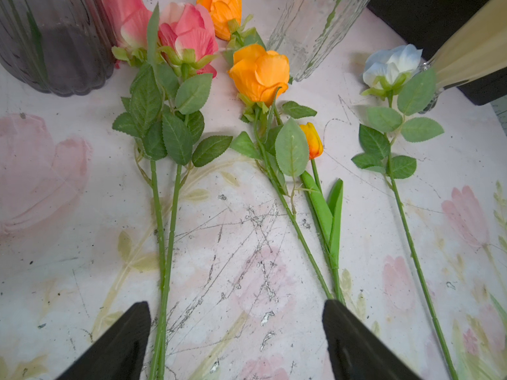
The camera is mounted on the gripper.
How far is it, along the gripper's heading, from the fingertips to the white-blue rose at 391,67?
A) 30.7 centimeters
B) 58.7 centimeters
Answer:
A
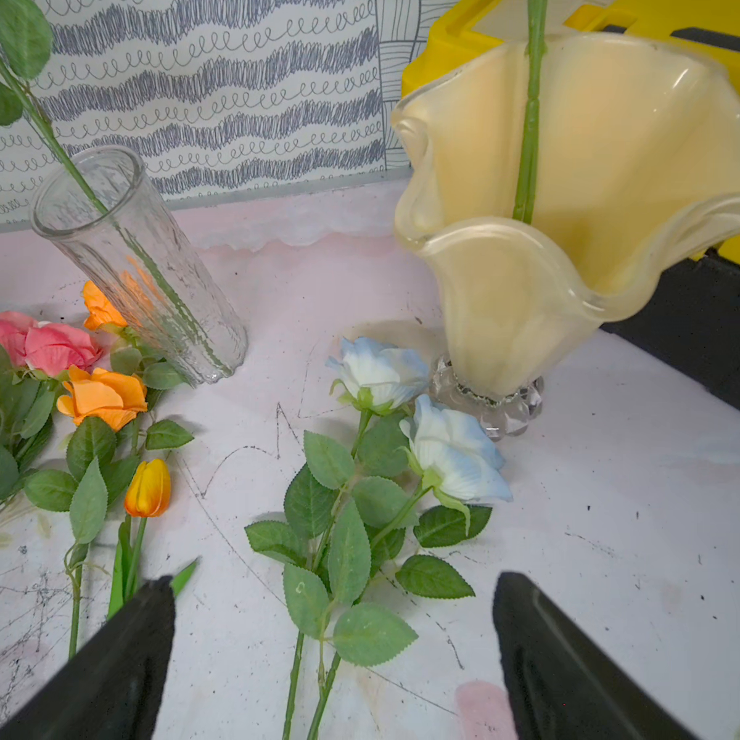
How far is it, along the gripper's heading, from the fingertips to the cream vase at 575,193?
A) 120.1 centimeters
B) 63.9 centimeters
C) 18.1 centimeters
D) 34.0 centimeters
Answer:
C
